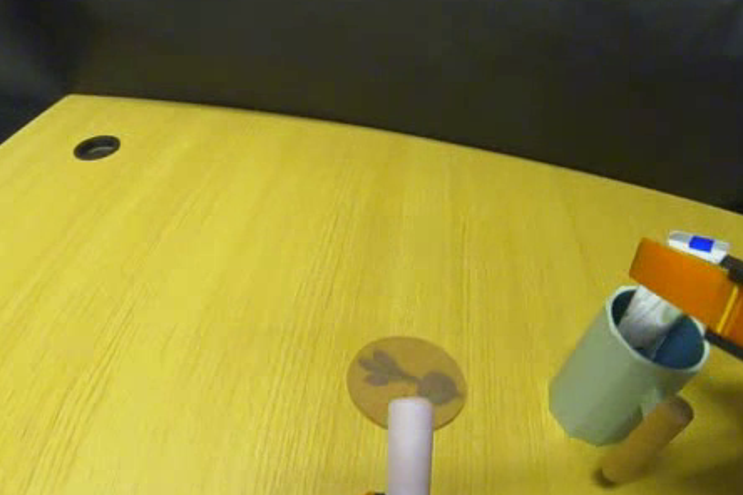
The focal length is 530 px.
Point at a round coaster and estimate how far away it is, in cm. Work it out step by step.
Pixel: (405, 380)
Edges: (345, 379), (464, 383)
Size in the image = sqrt((464 - 345)^2 + (383 - 379)^2) = 119 px
True size ≈ 8.7 cm
Depth = focal length * true size / size in the image = 530 * 8.7 / 119 = 38.7 cm
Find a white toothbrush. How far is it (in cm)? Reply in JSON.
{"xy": [410, 454], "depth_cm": 13.7}
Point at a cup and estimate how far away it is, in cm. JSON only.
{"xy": [611, 385], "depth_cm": 33.0}
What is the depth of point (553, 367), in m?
0.42
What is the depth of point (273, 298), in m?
0.41
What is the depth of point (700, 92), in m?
0.56
